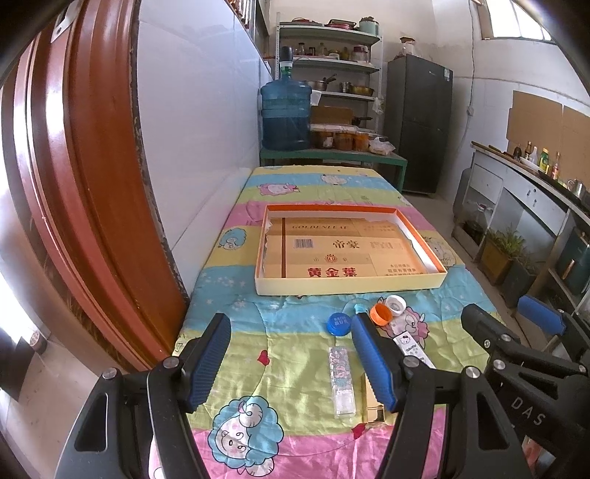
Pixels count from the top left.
Seen from the camera, which is farther off, the gold box at (374, 408) or the white Hello Kitty case at (412, 348)?
Options: the white Hello Kitty case | the gold box
Answer: the white Hello Kitty case
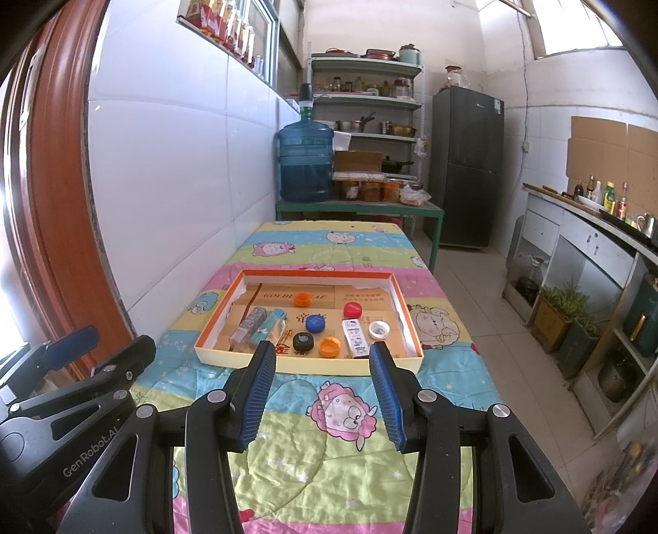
Seen from the camera, which is farther off, the shallow orange-rimmed cardboard tray at (405, 311) or the surface at (443, 208)?
Options: the shallow orange-rimmed cardboard tray at (405, 311) | the surface at (443, 208)
Answer: the surface at (443, 208)
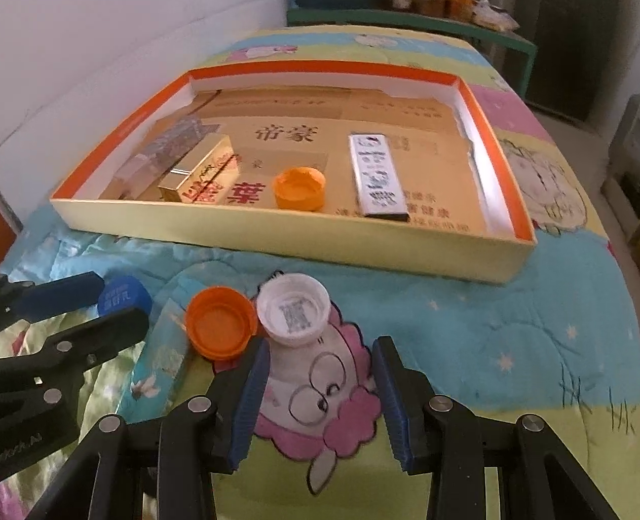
Seen from the camera, which is farther off, the white cap at (293, 309) or the surface at (251, 457)?
Options: the white cap at (293, 309) | the surface at (251, 457)
Answer: the white cap at (293, 309)
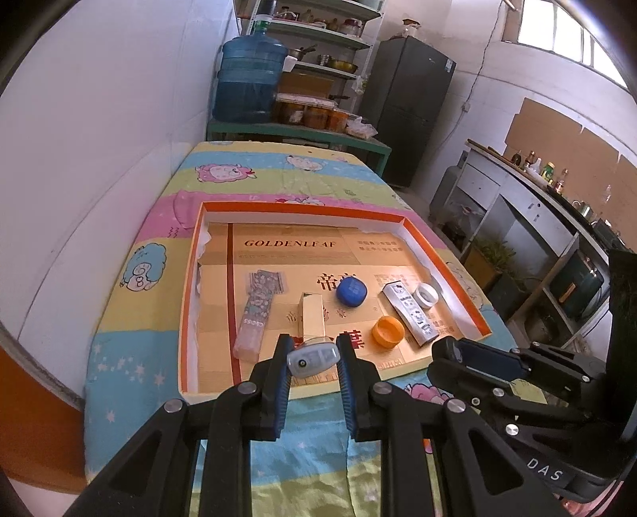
Seen from the camera, which is farther off, the patterned tube at (256, 310) or the blue cap at (350, 291)?
Options: the blue cap | the patterned tube
Answer: the blue cap
